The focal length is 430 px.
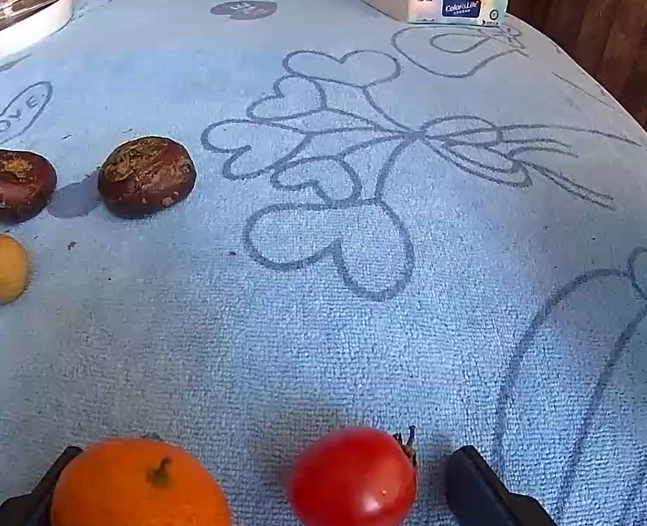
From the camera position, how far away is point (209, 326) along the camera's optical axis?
0.420ft

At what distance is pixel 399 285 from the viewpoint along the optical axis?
5.69 inches

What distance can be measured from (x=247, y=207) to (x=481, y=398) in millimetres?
108

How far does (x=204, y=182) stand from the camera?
176mm

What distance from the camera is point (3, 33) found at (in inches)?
11.63

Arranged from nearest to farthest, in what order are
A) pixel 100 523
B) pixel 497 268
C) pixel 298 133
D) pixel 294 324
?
pixel 100 523 < pixel 294 324 < pixel 497 268 < pixel 298 133

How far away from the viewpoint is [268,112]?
8.46 inches

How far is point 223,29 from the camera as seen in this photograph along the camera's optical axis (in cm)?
30.7

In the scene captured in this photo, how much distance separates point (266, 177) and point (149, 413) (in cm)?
10.7

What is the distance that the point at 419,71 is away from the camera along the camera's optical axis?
0.880ft

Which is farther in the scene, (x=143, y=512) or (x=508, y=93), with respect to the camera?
(x=508, y=93)

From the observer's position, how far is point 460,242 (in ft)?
0.531

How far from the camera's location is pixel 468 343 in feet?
0.433

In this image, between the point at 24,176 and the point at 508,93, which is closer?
the point at 24,176

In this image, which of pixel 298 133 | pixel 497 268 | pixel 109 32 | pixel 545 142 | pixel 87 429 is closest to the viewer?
pixel 87 429

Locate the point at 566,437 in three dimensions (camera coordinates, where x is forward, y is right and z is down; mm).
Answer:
(112, 78, 50)

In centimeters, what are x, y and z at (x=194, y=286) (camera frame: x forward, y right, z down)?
(13.8, -4.2, 0.7)

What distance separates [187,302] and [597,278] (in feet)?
0.538

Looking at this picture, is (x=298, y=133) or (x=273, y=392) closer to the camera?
(x=273, y=392)

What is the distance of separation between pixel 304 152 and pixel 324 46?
0.459 feet

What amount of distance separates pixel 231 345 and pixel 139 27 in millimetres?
332

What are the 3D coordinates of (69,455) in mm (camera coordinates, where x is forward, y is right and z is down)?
(85, -62, 46)

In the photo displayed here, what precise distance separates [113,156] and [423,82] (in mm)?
192
